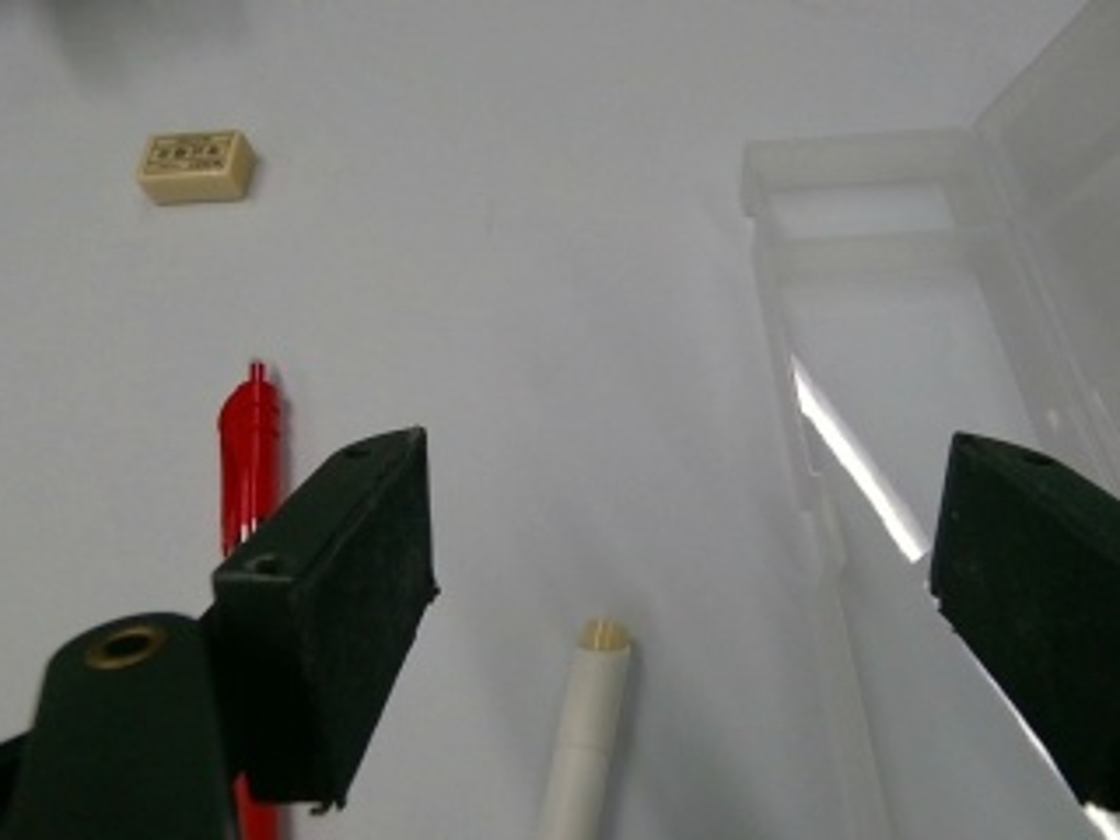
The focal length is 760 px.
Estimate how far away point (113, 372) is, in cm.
22.9
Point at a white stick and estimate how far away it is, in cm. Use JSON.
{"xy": [600, 659], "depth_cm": 17.2}
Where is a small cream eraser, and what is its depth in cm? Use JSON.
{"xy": [194, 169], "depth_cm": 25.6}
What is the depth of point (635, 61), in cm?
29.2
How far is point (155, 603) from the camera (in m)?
0.192
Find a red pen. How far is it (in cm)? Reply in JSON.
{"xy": [250, 411], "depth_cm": 20.8}
